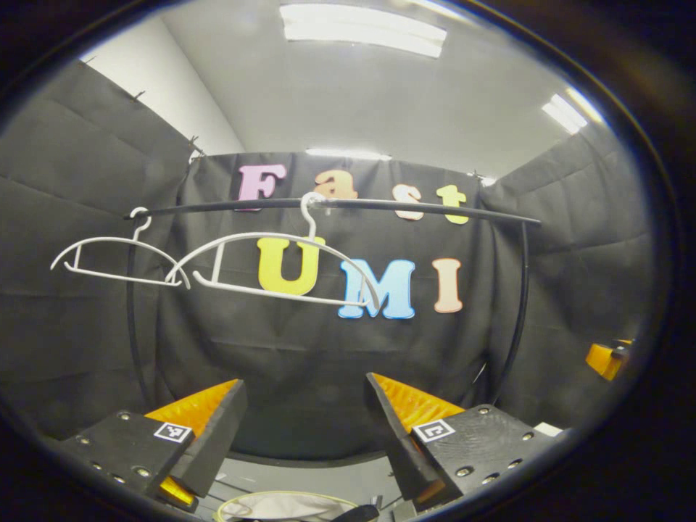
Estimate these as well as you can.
the spot at pixel (x=317, y=290) depth estimate: 103 cm
black metal rail visible: true
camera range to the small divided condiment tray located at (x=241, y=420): no small divided condiment tray visible
